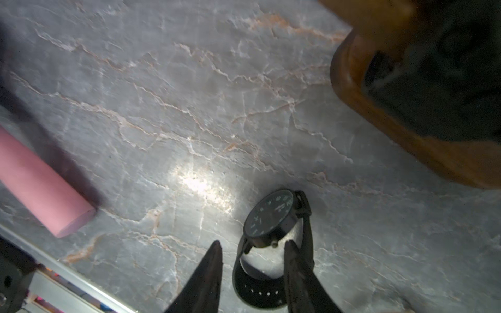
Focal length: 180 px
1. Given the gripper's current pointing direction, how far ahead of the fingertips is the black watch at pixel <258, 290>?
Close to 1.1 centimeters.
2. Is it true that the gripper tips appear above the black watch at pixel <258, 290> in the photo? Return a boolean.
True.
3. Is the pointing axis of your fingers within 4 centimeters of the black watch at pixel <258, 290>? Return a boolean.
False
